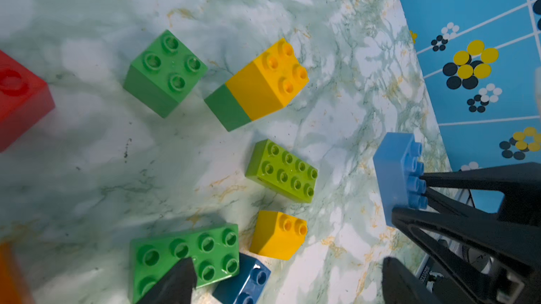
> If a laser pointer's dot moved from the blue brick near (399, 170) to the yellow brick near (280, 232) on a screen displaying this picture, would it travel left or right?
Left
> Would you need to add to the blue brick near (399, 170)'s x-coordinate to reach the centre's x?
No
